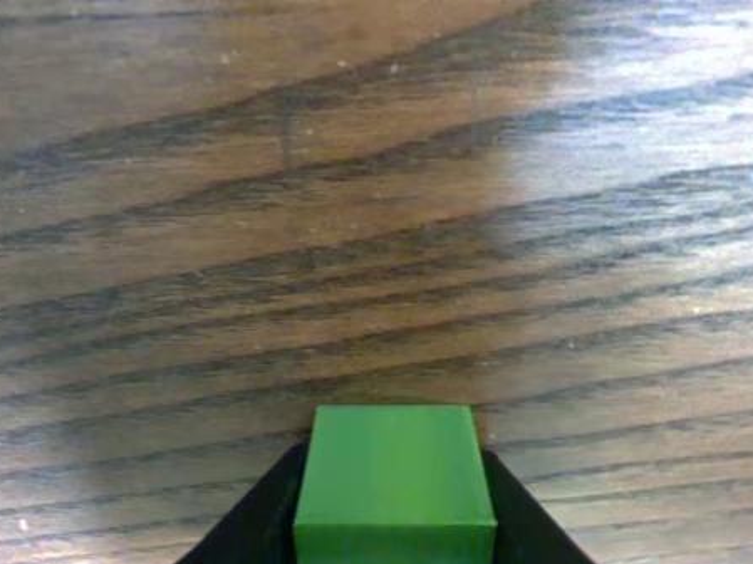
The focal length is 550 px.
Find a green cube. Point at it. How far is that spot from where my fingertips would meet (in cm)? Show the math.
Where the fingertips would meet: at (389, 477), depth: about 9.9 cm
Green cube: at (396, 517), depth: about 6.9 cm
Forward = object depth - fingertip depth = 6.9 - 9.9 = -3.0 cm
Right of the fingertips: about 0.1 cm
Down from the fingertips: about -0.4 cm
Distance = sqrt(forward^2 + right^2 + down^2) = sqrt((-3.0)^2 + 0.1^2 + (-0.4)^2) = 3.0 cm
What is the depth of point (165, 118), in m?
0.07
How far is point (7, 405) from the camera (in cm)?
9.2
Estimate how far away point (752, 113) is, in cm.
7.5
